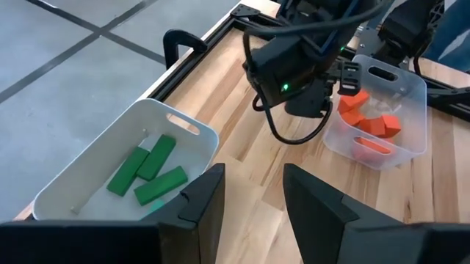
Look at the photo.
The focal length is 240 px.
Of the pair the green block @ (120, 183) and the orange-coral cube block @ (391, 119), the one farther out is the orange-coral cube block.
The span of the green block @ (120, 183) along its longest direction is 0.074 metres.
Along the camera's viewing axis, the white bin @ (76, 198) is 0.308 metres out.
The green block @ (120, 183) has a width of 0.028 metres.
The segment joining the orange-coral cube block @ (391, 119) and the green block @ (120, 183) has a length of 0.482 metres.
